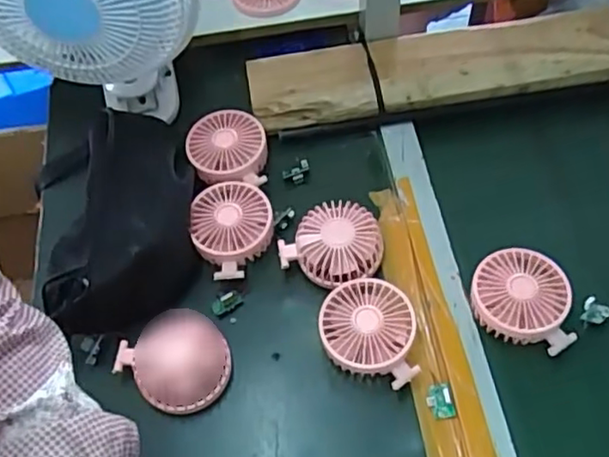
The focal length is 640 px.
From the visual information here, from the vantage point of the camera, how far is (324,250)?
643 mm

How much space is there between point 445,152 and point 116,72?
372mm

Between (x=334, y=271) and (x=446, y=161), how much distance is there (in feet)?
0.645

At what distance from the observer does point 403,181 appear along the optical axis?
0.722 metres

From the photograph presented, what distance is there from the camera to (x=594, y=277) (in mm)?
637

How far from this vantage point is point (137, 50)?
23.64 inches

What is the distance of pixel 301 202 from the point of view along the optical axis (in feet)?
2.377

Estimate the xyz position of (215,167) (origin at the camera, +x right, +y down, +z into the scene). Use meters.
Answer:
(-0.100, -0.069, 0.718)

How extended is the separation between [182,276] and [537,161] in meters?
0.409

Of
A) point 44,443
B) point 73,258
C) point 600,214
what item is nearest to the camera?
point 44,443

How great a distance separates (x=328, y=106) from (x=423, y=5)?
0.212 meters

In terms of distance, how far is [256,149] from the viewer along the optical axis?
0.719 metres

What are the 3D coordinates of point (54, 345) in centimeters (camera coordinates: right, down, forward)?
(-14.5, 6.8, 37.0)

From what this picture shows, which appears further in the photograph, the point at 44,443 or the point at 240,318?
the point at 240,318

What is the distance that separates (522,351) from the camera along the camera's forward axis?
60.8 cm

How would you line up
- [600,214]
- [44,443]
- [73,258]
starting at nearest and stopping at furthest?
[44,443]
[73,258]
[600,214]

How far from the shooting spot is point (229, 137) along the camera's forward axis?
72.5 centimetres

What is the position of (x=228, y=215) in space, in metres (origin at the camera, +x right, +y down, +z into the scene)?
(-0.080, -0.014, 0.667)

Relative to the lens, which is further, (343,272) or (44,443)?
(343,272)

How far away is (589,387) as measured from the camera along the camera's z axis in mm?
578

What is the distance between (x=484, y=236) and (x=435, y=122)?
0.168 metres

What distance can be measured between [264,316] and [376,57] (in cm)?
33.6

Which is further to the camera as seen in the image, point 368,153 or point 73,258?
point 368,153
